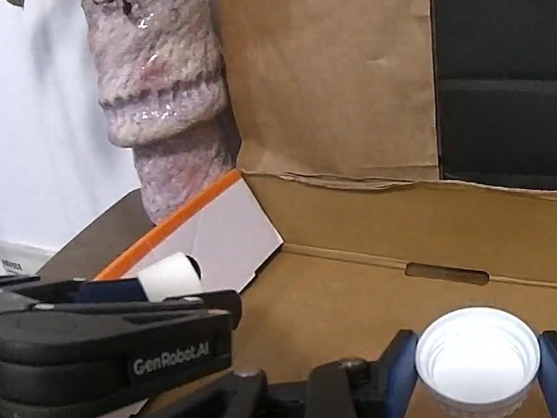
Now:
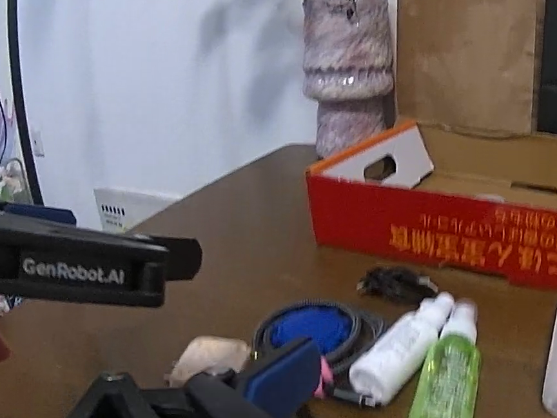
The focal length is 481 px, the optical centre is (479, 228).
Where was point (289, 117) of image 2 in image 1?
hidden
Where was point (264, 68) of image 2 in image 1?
[95, 90]
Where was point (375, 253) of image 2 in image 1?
out of view
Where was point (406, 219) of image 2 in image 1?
out of view
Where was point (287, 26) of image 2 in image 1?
hidden
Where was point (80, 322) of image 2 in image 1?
out of view
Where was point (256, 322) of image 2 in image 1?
out of view
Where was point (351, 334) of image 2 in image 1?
out of view
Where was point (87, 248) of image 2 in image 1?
on the gripper
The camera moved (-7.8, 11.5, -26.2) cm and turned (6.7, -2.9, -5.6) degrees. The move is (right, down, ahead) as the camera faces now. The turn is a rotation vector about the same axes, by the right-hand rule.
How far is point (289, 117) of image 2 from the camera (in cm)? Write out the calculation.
Same point in image 1: hidden, so can't triangulate
Estimated depth ≈ 79.6 cm
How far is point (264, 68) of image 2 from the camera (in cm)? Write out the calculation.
Same point in image 1: (95, 90)
Lens distortion: too large to triangulate
Estimated depth ≈ 76.8 cm
